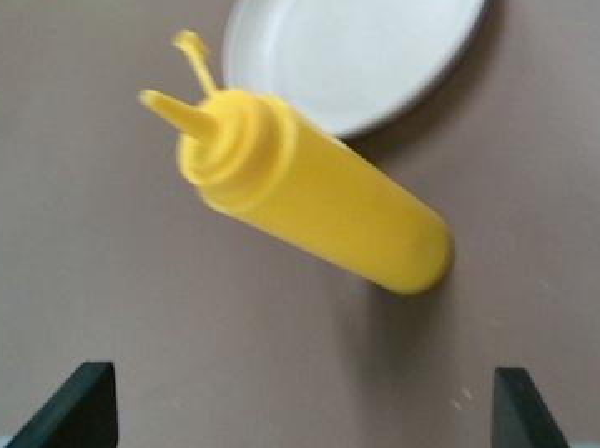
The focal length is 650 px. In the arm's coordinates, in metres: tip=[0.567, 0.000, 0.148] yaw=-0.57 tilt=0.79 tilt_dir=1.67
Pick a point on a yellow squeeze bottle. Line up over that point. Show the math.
Yellow squeeze bottle: pixel (258, 161)
Going straight down, the gripper lands at: (512, 415)
Gap right in the picture: about -0.031 m
Gap up in the picture: about 0.075 m
Picture right, in the arm's axes = (cos(yaw), sin(yaw)) = (cos(-0.57), sin(-0.57)) = (0.842, -0.540)
Picture up, in the arm's axes = (-sin(yaw), cos(yaw)) = (0.540, 0.842)
Move = gap right * picture right + gap up * picture up = -0.031 * (0.842, -0.540) + 0.075 * (0.540, 0.842) = (0.014, 0.080) m
Target = tip + move = (0.567, 0.000) + (0.014, 0.080) = (0.581, 0.080) m
Length of the move = sqrt(0.014^2 + 0.080^2) = 0.081 m
Already lined up (within 0.02 m)? 0.081 >= 0.02, so no
